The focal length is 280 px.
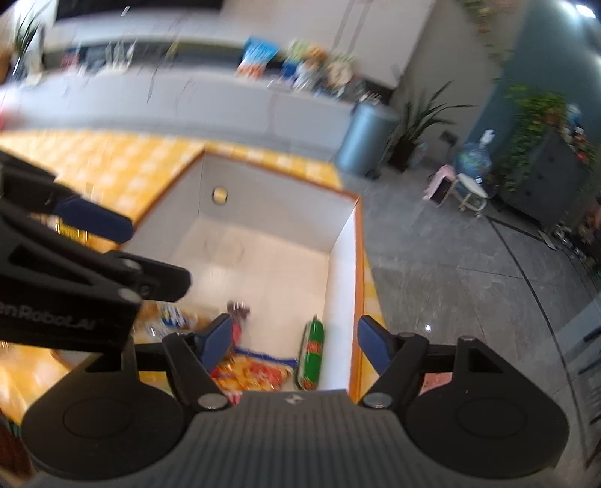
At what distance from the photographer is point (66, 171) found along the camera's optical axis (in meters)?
0.377

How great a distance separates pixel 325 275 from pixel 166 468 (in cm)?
35.9

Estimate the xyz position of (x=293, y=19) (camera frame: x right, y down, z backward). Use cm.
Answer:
(-1.8, -132.9, -119.2)

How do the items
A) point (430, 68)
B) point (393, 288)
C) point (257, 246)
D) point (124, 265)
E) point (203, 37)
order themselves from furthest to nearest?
point (430, 68), point (203, 37), point (393, 288), point (257, 246), point (124, 265)

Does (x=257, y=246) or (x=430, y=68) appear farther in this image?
(x=430, y=68)

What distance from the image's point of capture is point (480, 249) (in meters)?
1.428

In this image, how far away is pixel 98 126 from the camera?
120.0 cm

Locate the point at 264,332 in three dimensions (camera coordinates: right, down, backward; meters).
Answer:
(-0.036, 0.089, -0.307)

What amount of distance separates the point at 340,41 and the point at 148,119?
3.968 feet

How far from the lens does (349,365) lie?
20.2 cm

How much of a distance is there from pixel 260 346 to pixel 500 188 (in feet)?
7.988

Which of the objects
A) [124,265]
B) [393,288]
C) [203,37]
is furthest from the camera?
[203,37]

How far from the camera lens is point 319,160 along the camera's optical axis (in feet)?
4.941

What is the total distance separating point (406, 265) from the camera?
1.117 meters

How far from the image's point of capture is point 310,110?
1.412 meters

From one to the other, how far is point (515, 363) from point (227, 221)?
1.311 metres

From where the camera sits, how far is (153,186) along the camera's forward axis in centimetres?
41.3

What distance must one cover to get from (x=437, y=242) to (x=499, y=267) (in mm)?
519

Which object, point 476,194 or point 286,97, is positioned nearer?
point 286,97

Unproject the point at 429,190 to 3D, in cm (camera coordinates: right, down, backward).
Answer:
(82.3, -38.8, -158.0)

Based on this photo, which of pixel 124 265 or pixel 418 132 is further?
pixel 418 132

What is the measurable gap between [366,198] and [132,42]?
5.521 ft

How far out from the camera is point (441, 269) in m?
1.167
